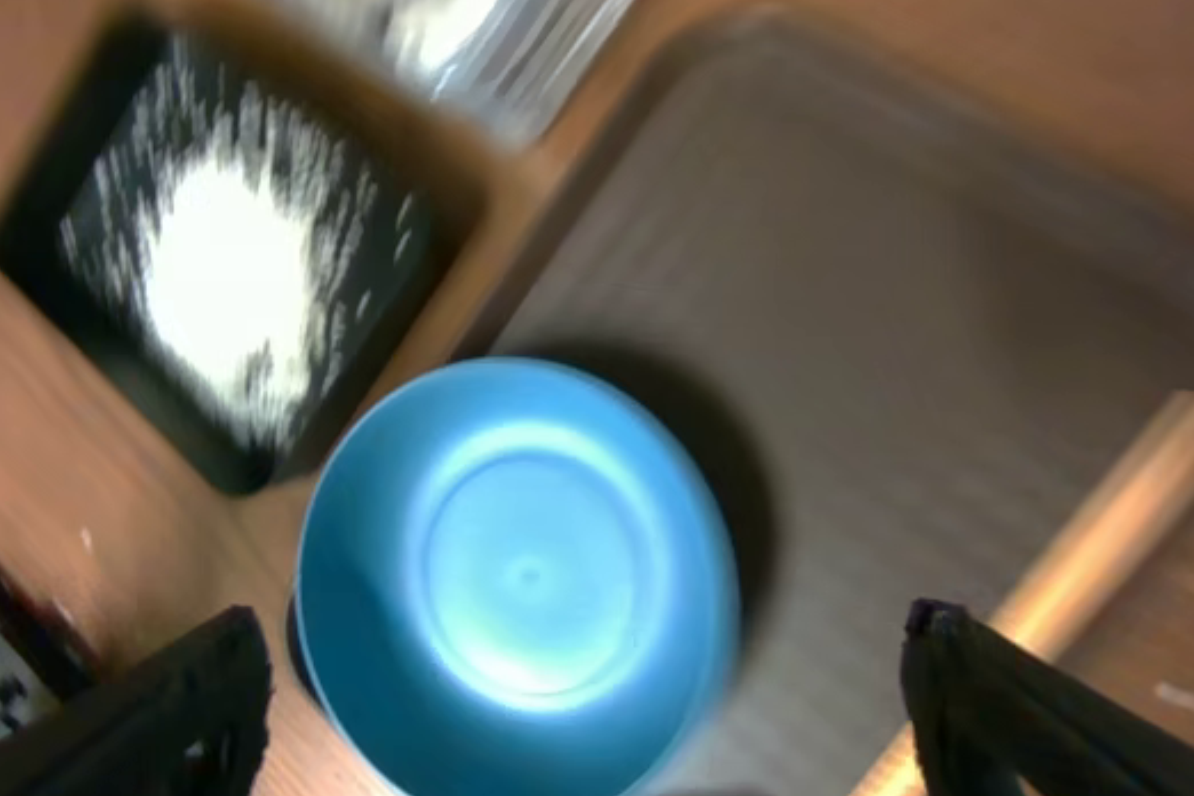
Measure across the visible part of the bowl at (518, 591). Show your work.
Actual size ~ 20.5 cm
Edges: (296, 585), (735, 585)
Apparent size = 735 - 296 = 439 px
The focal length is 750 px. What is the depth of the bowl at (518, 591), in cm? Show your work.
Distance from the camera = focal length * actual size / apparent size = 750 * 20.5 / 439 = 35.0 cm
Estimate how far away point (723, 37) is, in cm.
35.6
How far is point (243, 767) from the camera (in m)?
0.095
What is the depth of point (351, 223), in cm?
41.7
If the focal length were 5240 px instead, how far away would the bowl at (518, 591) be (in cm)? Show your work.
Distance from the camera = focal length * actual size / apparent size = 5240 * 20.5 / 439 = 244.7 cm
